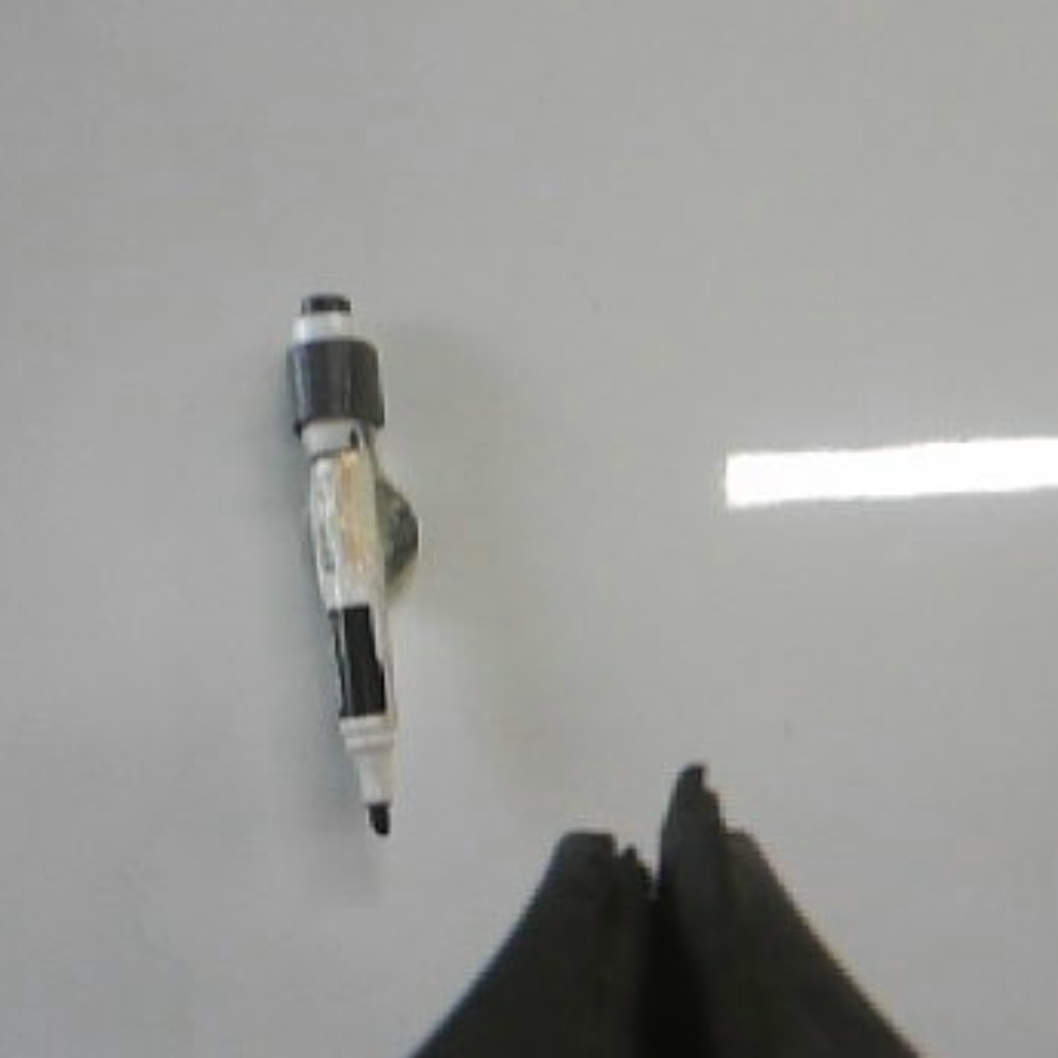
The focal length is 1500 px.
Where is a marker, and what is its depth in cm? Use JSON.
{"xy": [336, 370], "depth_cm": 38.7}
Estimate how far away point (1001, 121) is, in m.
0.416
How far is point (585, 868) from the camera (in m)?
0.114
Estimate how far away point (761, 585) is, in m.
0.416
